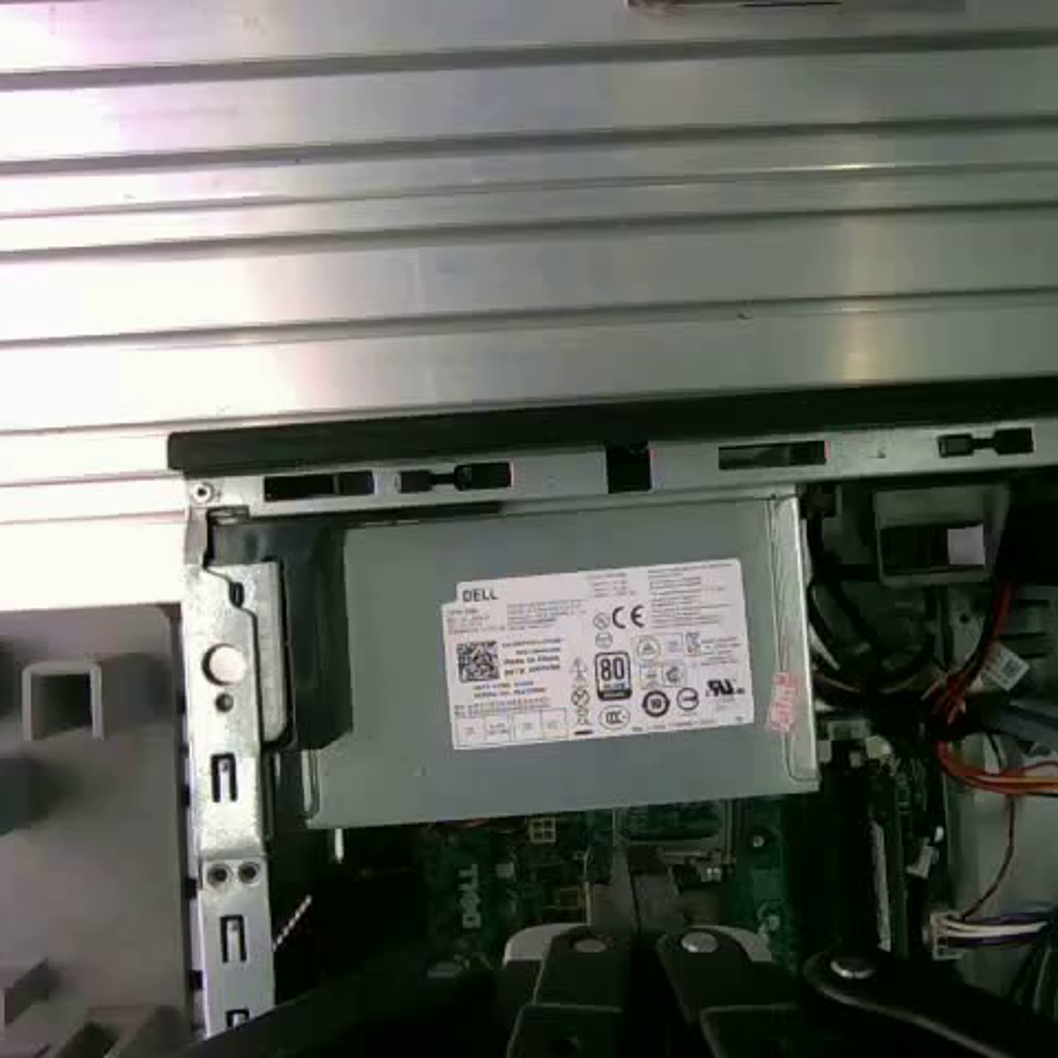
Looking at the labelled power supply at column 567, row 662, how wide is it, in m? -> 0.075m
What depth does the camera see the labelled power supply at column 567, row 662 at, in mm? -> 222mm
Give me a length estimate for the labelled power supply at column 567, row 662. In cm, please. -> 11.7cm
